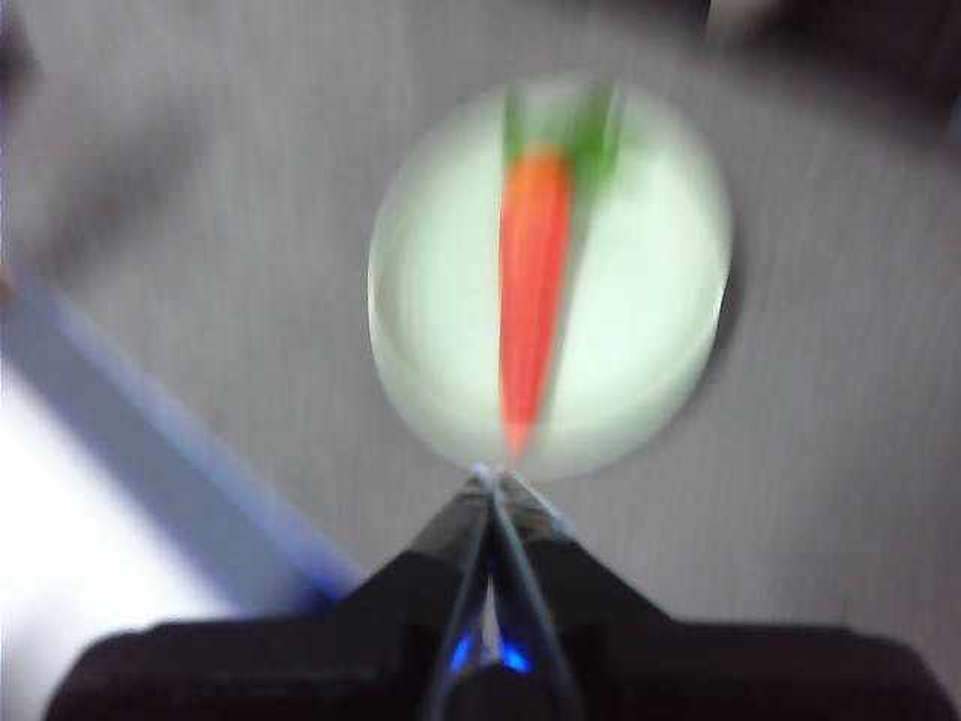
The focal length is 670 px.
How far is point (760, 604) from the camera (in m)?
0.32
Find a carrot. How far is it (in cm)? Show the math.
Pixel: (538, 184)
Endpoints: (501, 299), (558, 306)
Size in pixels = √((558 - 501)² + (306 - 299)²) = 57 px
Physical size ≈ 3.2 cm
Distance from the camera = focal length × physical size / size in pixels = 670 × 3.2 / 57 = 37.6 cm
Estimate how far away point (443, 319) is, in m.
0.41
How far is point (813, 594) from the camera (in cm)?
31.4
